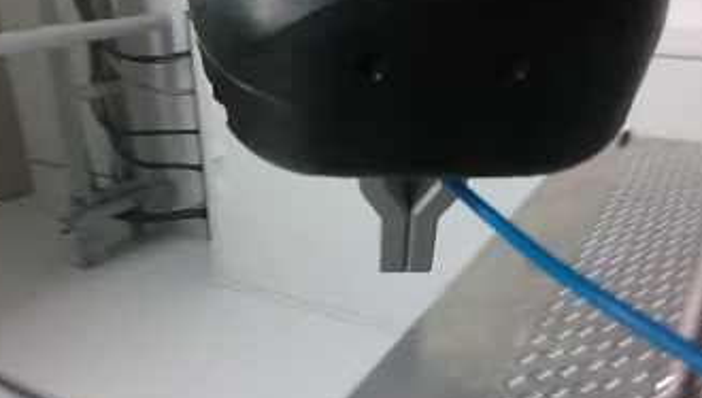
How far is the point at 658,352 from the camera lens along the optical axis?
1.070ft

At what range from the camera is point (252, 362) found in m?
1.456

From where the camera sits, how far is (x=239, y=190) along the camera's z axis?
1.671 metres

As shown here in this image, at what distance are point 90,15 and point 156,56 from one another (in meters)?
0.202

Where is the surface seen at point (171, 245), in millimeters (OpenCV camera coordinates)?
(-570, 149, 2052)

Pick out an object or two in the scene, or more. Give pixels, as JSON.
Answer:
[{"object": "blue cable", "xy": [603, 307]}]

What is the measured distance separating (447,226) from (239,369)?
562 millimetres

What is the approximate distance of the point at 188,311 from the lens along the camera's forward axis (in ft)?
5.469

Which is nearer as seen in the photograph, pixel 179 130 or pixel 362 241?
pixel 362 241

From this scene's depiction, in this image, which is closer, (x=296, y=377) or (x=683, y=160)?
(x=683, y=160)

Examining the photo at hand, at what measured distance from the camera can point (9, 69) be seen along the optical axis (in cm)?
233.0

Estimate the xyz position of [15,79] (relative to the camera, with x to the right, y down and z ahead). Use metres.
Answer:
(-1.187, -0.421, 2.334)

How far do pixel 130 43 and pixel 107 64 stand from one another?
10.1cm

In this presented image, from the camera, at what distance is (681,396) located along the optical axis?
288 mm

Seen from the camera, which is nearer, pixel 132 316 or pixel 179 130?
pixel 132 316

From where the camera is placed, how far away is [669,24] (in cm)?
116.9

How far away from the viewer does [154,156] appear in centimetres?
204.3

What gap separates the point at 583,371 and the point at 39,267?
1.927 meters
